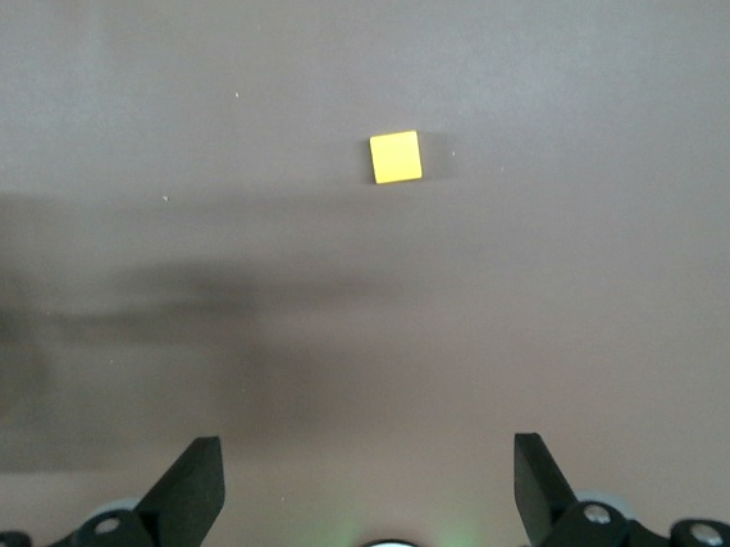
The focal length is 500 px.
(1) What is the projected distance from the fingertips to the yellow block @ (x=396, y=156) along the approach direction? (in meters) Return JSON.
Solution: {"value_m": 0.385}
